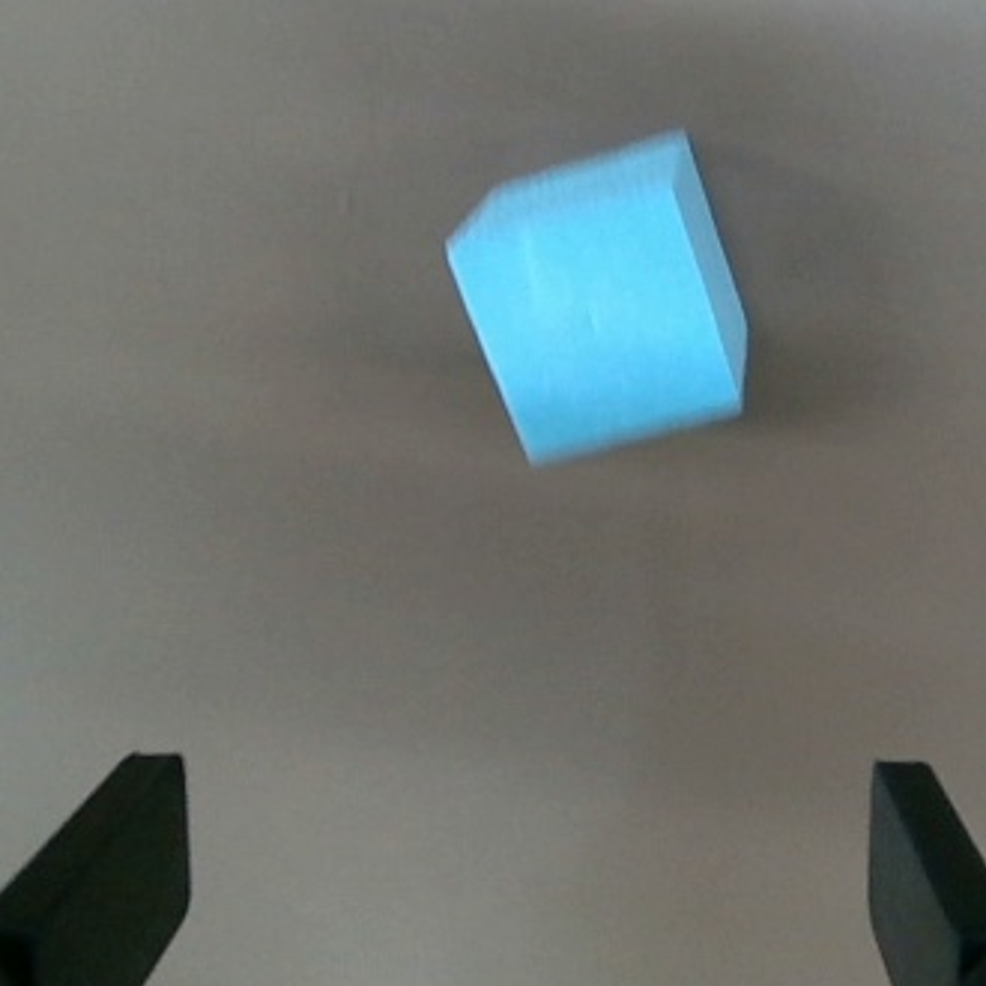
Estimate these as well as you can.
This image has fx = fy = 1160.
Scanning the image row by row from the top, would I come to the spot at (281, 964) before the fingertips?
no
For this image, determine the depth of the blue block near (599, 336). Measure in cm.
28.8
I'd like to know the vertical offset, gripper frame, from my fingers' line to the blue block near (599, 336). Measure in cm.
up: 5.3
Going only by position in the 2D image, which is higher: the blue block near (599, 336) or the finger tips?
the blue block near (599, 336)
